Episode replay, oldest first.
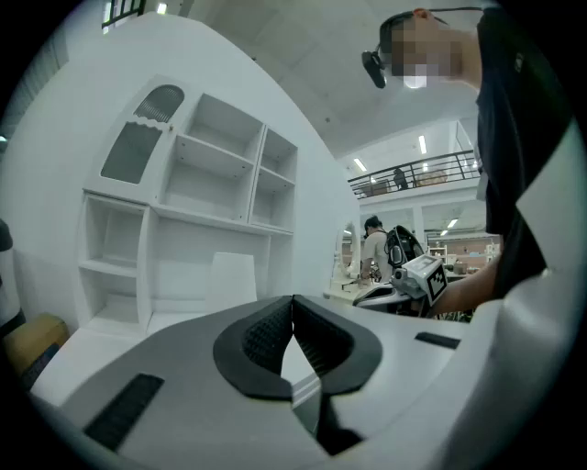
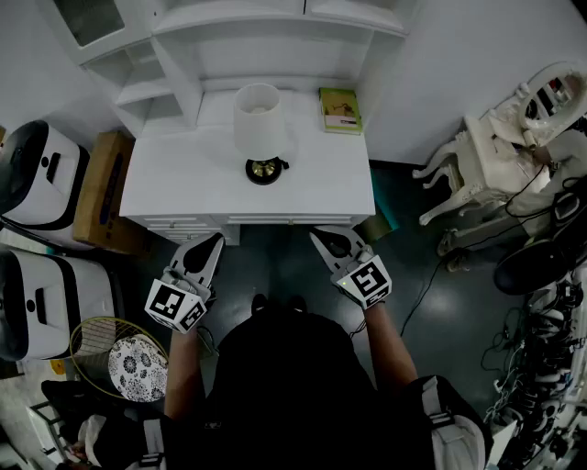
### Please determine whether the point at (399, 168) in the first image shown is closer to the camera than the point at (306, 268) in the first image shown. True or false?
False

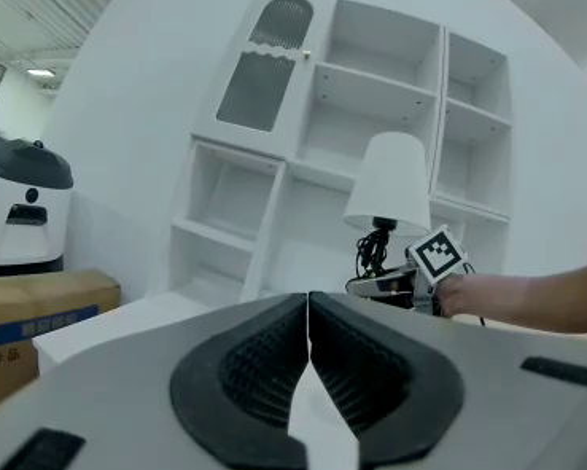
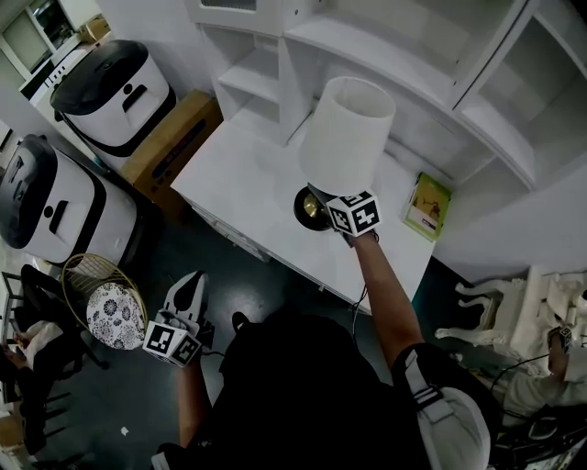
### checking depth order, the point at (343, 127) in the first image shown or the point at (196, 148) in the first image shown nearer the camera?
Out of the point at (343, 127) in the first image shown and the point at (196, 148) in the first image shown, closest to the camera is the point at (196, 148) in the first image shown.

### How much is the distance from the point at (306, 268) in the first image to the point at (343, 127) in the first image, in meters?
The Euclidean distance from the point at (306, 268) in the first image to the point at (343, 127) in the first image measures 4.03 m.

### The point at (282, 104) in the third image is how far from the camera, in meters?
The camera is separated from the point at (282, 104) in the third image by 0.61 m.

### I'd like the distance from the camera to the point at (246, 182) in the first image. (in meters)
The point at (246, 182) in the first image appears at a camera distance of 0.69 m.

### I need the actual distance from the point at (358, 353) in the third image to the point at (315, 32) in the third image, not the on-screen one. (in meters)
The distance of the point at (358, 353) in the third image from the point at (315, 32) in the third image is about 0.84 m.

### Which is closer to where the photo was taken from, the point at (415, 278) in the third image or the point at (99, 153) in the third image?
Checking the point at (415, 278) in the third image against the point at (99, 153) in the third image, the one with less depth is the point at (415, 278) in the third image.

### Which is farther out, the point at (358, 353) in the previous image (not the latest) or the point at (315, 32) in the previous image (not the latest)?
Ranking the point at (358, 353) in the previous image (not the latest) and the point at (315, 32) in the previous image (not the latest) by depth, the farther comes out as the point at (315, 32) in the previous image (not the latest).

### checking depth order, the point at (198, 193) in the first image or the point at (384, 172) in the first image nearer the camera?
Between the point at (198, 193) in the first image and the point at (384, 172) in the first image, the one closer to the camera is the point at (198, 193) in the first image.

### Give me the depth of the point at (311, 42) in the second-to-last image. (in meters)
The point at (311, 42) in the second-to-last image appears at a camera distance of 0.58 m.

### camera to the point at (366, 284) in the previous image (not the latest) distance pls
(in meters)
The point at (366, 284) in the previous image (not the latest) lies at roughly 0.39 m from the camera.

